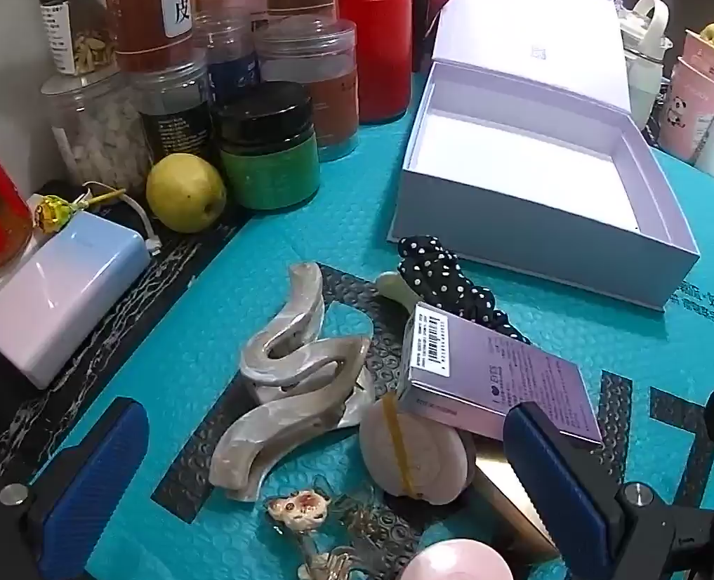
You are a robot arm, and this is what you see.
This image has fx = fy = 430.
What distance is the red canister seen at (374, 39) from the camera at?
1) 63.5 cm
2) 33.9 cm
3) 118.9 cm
2) 33.9 cm

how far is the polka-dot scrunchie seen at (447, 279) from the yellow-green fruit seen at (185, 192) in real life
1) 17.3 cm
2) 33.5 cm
1) 17.3 cm

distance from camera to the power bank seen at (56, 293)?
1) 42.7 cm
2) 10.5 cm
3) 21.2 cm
3) 21.2 cm

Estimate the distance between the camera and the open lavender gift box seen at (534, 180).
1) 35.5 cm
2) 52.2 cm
1) 35.5 cm

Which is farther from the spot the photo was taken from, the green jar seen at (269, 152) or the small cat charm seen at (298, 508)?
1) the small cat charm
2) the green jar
2) the green jar

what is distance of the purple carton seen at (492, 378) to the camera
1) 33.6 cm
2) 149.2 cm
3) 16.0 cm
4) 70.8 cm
3) 16.0 cm

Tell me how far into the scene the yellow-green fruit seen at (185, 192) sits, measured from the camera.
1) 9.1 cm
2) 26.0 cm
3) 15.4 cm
2) 26.0 cm

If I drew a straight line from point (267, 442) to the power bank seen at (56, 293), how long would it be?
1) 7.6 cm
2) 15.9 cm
2) 15.9 cm

